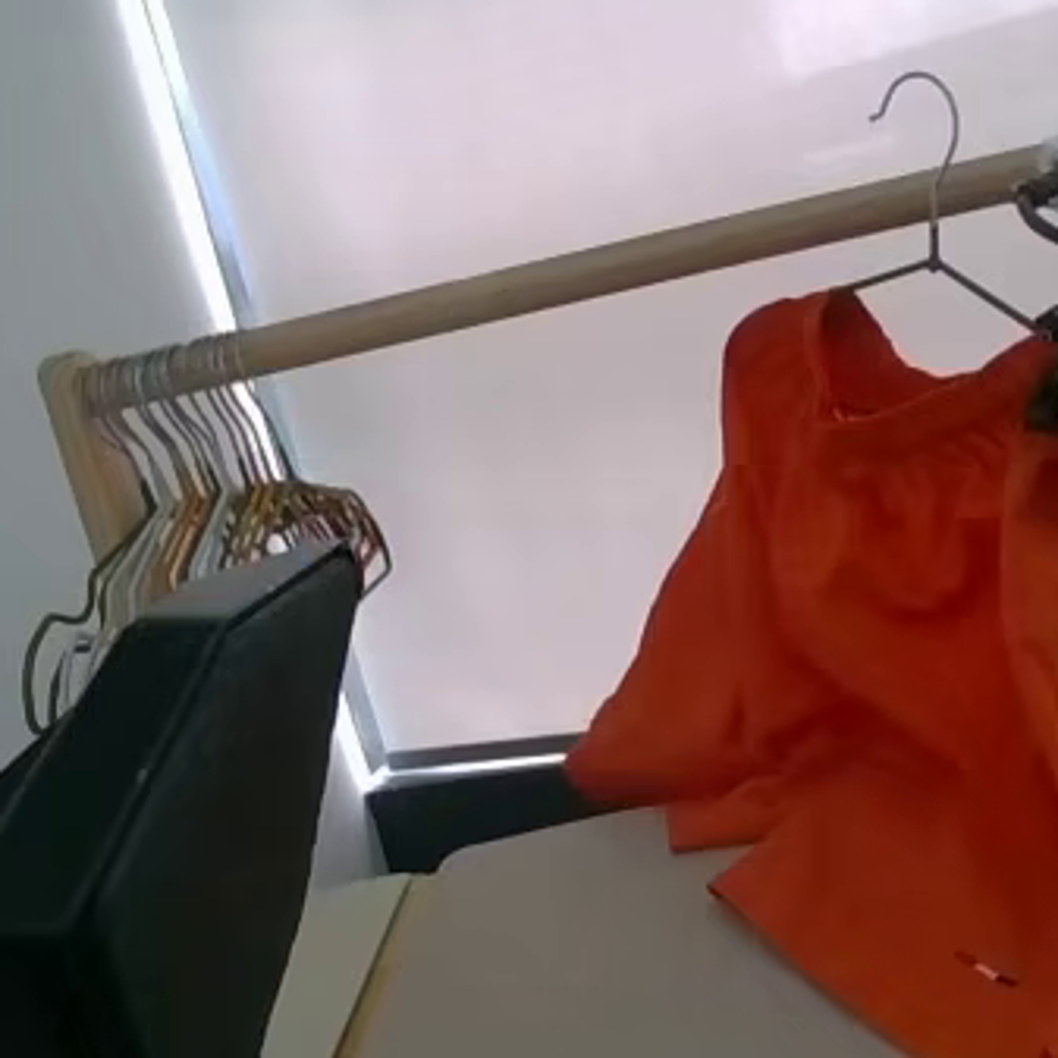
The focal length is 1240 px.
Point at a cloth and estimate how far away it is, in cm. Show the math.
Position in the image: (899, 682)
Endpoints: (831, 993), (991, 363)
Size in the image = √((991 - 831)² + (993 - 363)²) = 650 px
Actual size ≈ 28.7 cm
Depth = focal length × actual size / size in the image = 1240 × 28.7 / 650 = 54.8 cm
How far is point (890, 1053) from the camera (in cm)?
46.0
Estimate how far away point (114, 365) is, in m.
0.729
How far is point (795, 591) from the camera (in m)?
0.644
